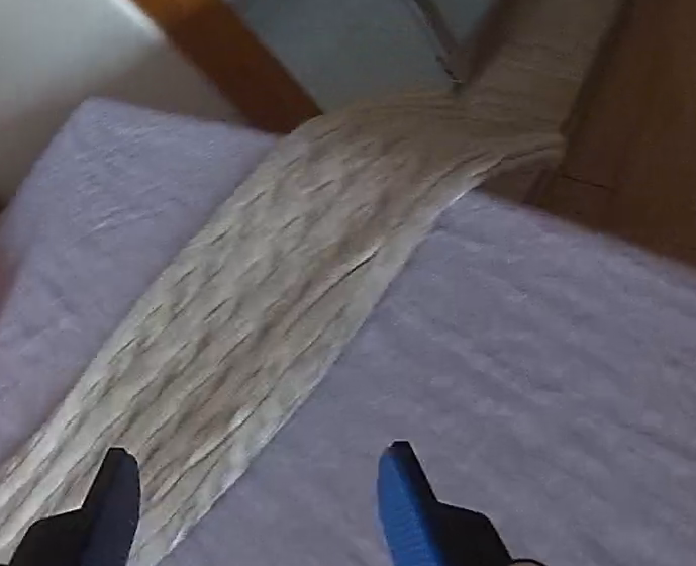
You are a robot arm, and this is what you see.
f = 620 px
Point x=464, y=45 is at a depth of 41.1 inches.
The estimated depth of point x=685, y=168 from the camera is 30.2 inches.
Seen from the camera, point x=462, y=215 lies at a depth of 7.6 inches.
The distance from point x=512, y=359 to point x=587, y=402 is 1.0 inches.
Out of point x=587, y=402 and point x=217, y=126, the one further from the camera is point x=217, y=126.
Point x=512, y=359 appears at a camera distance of 6.4 inches.
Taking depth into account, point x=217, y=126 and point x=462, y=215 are 5.8 inches apart.
